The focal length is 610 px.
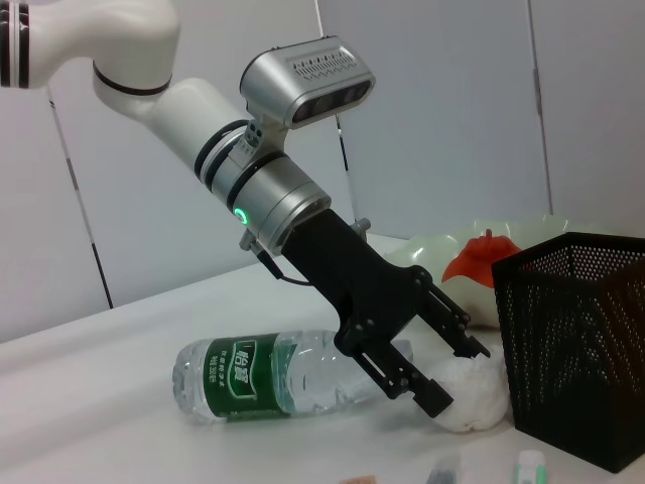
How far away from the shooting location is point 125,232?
875 millimetres

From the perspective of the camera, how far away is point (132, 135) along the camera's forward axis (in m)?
0.861

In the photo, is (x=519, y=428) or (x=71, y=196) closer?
(x=519, y=428)

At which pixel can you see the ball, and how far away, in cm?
[476, 391], 37.4 cm

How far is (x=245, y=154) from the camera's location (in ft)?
1.268

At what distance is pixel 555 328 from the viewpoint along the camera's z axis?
33.2 centimetres

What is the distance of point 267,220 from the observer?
382 mm

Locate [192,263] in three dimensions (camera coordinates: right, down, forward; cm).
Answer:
(-20.6, 3.0, 92.1)

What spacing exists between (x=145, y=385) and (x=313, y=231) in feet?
0.928

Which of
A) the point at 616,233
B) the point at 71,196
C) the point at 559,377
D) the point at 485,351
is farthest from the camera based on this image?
the point at 71,196

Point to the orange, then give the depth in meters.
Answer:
(482, 258), 0.545 meters

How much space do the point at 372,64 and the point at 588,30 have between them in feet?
1.144

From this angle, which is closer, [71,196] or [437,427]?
[437,427]

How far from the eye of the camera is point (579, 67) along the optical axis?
0.584m

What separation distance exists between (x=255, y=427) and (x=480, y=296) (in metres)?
0.204

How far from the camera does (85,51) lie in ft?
1.302

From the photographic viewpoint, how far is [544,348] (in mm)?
342

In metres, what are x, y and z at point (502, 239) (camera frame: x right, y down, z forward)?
(0.156, -0.004, 0.552)

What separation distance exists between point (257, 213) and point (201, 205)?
54.9cm
